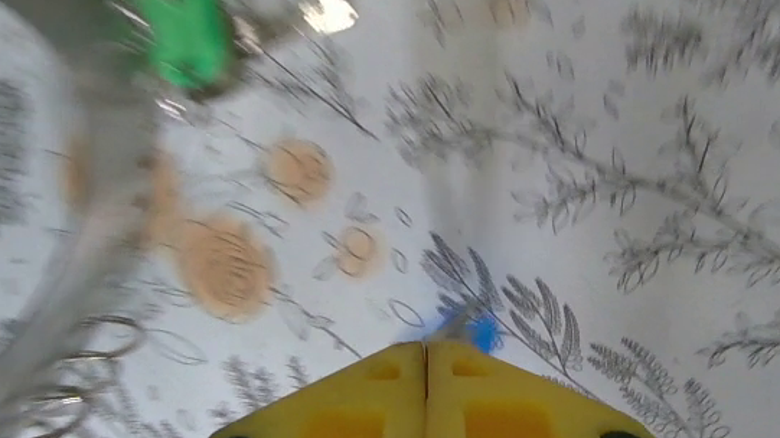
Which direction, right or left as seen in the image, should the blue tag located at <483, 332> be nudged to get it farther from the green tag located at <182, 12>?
Right.
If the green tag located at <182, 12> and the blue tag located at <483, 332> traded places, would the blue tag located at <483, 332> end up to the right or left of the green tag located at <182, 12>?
Left.
